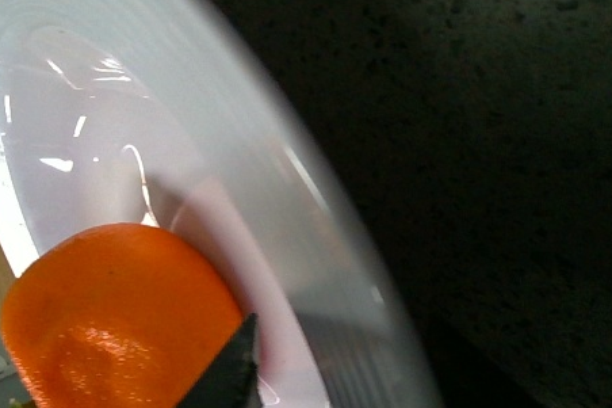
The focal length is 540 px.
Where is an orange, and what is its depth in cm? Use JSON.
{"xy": [121, 315], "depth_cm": 13.2}
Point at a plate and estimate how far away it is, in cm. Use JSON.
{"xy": [110, 98], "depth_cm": 15.3}
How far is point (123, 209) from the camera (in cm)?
18.0
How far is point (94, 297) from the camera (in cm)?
13.6
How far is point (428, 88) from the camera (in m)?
0.09
